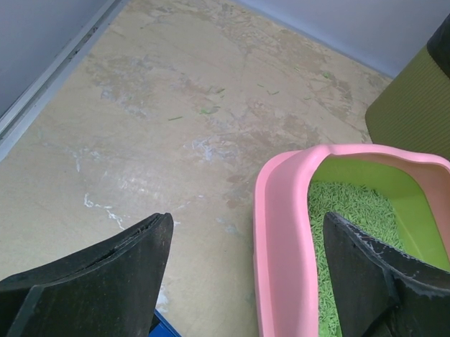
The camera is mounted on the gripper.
The gripper must shift which way to line up with the litter box @ column 411, row 177, left or right?
=> Right
how far do the fingers have to go forward to get to the litter box @ column 411, row 177
=> 7.9 inches
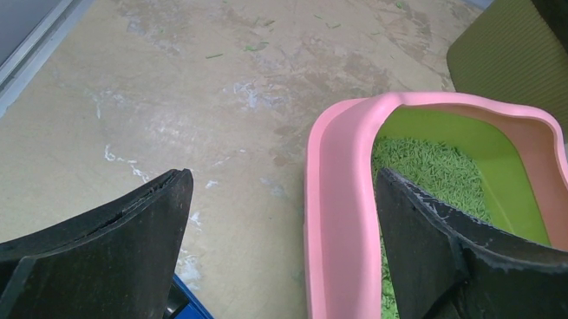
The gripper must shift which way to line up with the litter box @ column 506, row 134, left or right?
=> Right
how far do the fingers have to go forward to get to the litter box @ column 506, row 134
=> 7.2 inches
